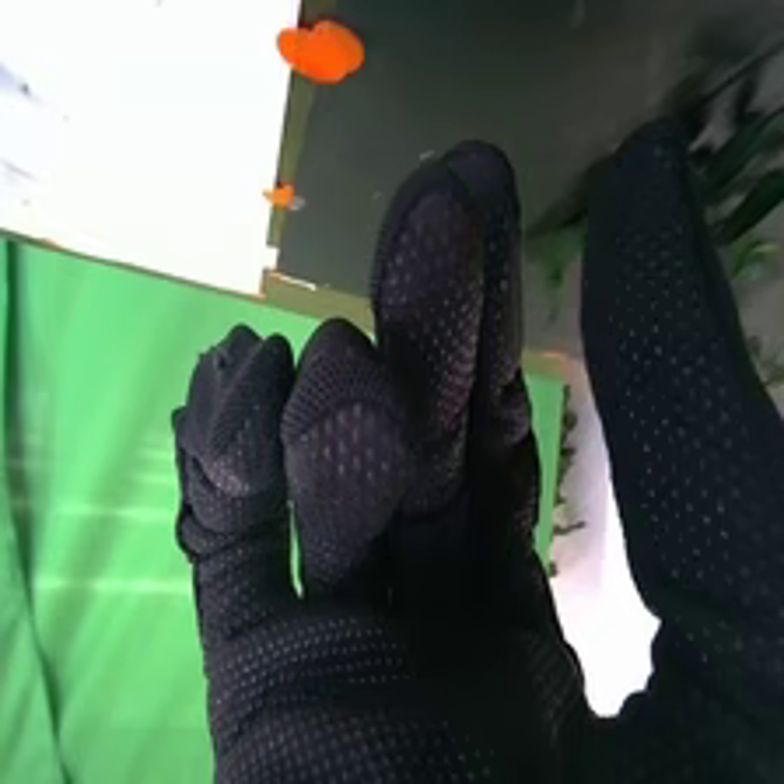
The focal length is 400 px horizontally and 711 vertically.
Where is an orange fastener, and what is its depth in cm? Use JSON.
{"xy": [323, 50], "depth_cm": 9.9}
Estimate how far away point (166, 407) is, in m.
1.072
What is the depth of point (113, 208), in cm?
22.3
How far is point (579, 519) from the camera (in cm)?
209.1
